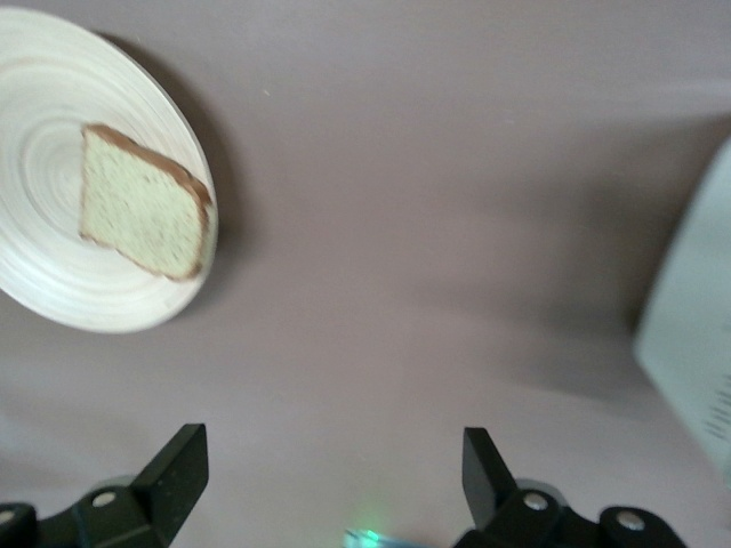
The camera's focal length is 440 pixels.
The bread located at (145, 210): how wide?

About 13.9 centimetres, judging by the image.

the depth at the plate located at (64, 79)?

38.5 centimetres from the camera.

